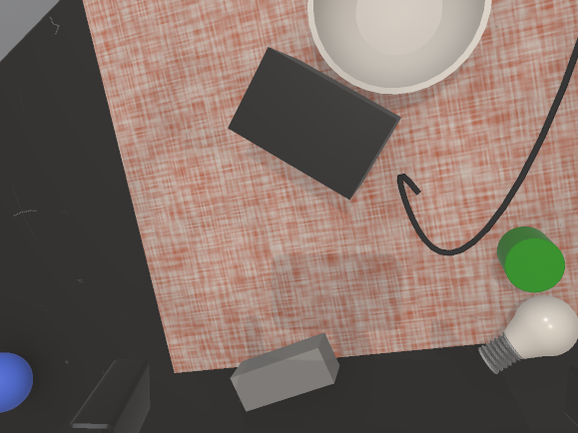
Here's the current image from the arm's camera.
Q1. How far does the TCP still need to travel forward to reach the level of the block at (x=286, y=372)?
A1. 19.9 cm.

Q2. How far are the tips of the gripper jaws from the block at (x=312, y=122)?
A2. My estimate: 15.8 cm.

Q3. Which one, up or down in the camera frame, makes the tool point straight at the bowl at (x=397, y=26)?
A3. Up, in its own frame.

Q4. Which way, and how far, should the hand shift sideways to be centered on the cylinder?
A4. Maybe 10.9 cm right.

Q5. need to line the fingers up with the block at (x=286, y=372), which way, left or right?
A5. Left, that's it.

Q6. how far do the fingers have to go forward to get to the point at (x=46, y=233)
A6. 26.2 cm in the pointing direction.

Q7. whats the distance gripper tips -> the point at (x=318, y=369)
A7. It's 21.2 cm.

